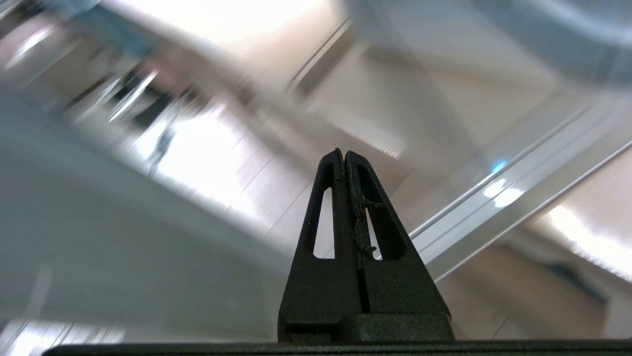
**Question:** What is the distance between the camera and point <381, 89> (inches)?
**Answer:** ~19.6 inches.

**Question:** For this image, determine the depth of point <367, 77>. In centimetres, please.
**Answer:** ~52.4 centimetres.

